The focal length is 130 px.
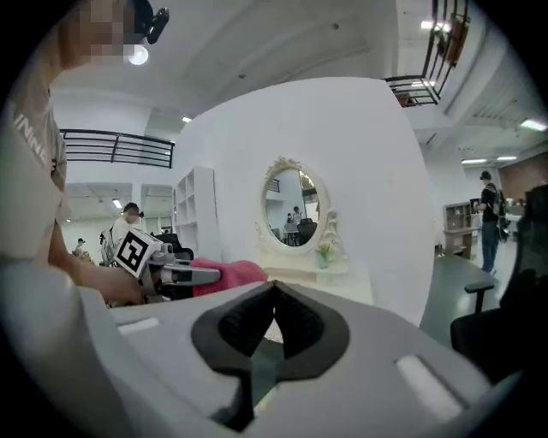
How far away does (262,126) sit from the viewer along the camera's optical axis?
1084 millimetres

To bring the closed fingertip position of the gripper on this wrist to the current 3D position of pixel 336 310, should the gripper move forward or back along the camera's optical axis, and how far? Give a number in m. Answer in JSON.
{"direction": "back", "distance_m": 0.049}

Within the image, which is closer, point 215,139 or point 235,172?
point 235,172

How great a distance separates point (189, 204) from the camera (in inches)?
57.96

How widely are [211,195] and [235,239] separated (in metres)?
0.66

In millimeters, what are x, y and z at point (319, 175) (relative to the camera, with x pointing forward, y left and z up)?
(836, -306, 281)

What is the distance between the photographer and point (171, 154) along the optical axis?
2885 mm

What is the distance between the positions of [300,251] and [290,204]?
0.36m

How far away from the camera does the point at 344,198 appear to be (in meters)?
0.76

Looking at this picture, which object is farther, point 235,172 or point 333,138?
point 235,172

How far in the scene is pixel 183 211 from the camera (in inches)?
67.60

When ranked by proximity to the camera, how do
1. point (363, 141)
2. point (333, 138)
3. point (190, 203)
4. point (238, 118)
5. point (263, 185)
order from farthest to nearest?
1. point (190, 203)
2. point (238, 118)
3. point (263, 185)
4. point (333, 138)
5. point (363, 141)

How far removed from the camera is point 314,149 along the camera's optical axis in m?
0.84

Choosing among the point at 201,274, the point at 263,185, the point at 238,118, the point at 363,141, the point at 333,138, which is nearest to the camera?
the point at 201,274

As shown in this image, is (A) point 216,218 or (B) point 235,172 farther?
(A) point 216,218

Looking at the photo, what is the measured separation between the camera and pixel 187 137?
215.7 cm

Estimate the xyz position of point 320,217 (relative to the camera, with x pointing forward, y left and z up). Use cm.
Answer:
(80.9, -29.5, -0.7)

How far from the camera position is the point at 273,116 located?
1012mm

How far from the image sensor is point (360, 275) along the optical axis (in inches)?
26.83

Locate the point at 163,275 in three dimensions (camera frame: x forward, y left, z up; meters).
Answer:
(0.167, 0.191, -0.101)

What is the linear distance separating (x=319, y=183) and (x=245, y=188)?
0.72 metres

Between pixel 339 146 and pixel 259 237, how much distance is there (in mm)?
920

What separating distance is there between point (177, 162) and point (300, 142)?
3.02 meters

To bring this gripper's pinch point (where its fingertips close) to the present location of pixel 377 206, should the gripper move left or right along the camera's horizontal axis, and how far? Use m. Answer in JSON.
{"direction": "right", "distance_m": 0.616}

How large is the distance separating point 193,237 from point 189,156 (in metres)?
1.59

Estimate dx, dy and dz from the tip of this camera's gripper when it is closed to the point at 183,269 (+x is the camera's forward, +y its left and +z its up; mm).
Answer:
(80, 151, -38)

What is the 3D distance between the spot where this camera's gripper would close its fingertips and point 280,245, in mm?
899
